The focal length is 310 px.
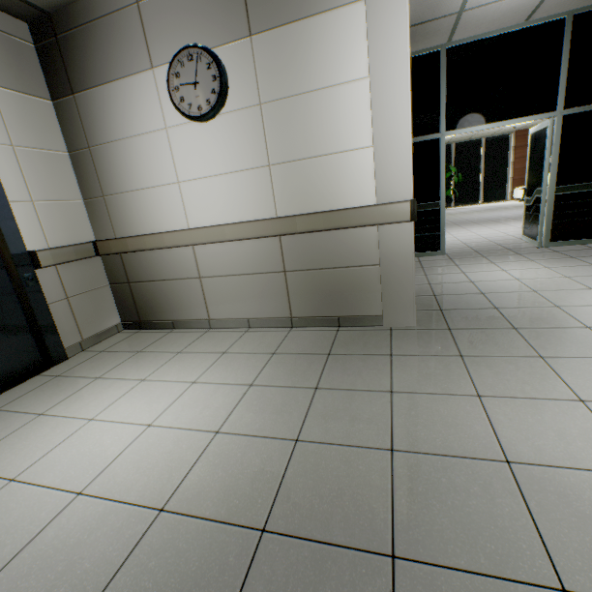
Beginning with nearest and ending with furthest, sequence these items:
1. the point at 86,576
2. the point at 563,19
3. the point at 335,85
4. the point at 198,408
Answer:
the point at 86,576 < the point at 198,408 < the point at 335,85 < the point at 563,19

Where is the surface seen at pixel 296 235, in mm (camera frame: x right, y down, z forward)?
(4, -581, 2992)

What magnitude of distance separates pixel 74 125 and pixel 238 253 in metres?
2.22

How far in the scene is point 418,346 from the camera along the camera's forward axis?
2.53 meters

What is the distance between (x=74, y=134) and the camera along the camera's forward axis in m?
3.33

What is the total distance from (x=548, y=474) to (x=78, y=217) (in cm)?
446

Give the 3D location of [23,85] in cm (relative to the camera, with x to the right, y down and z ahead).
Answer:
(-265, -205, 303)

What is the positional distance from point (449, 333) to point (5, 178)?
424 cm

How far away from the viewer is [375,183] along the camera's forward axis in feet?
8.66

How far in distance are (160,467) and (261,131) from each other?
106 inches

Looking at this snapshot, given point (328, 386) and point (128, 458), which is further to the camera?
point (328, 386)

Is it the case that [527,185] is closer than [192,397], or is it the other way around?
[192,397]

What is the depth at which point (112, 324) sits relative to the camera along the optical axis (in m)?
3.84

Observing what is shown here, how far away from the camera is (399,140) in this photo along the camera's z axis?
250 cm

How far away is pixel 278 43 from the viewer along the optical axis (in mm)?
2548

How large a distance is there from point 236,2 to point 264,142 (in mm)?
1058

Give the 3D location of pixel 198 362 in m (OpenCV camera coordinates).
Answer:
(-0.88, 0.60, 2.79)

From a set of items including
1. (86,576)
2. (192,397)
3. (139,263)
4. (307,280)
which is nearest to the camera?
(86,576)

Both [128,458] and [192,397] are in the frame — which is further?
[192,397]

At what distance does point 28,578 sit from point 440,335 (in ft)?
9.29

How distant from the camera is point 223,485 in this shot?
1.48 m

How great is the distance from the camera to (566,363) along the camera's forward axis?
205 centimetres

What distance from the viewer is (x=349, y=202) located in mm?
2770
